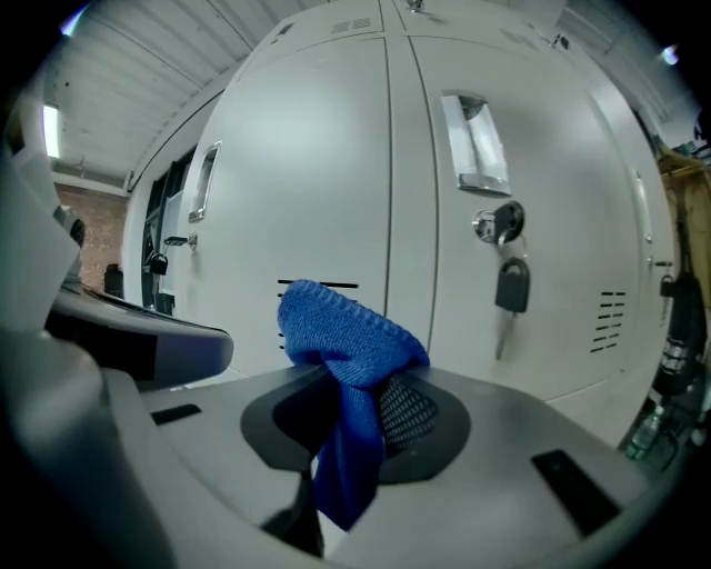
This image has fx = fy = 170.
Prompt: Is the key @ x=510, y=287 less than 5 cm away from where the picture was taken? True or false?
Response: False

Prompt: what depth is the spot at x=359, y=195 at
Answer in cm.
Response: Around 10.8 cm

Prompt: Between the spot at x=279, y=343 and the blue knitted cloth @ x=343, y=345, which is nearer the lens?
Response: The blue knitted cloth @ x=343, y=345

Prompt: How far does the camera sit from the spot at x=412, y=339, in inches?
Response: Around 3.3 in

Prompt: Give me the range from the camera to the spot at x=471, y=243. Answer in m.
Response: Around 0.094 m

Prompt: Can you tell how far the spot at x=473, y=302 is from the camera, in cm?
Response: Around 9.6 cm

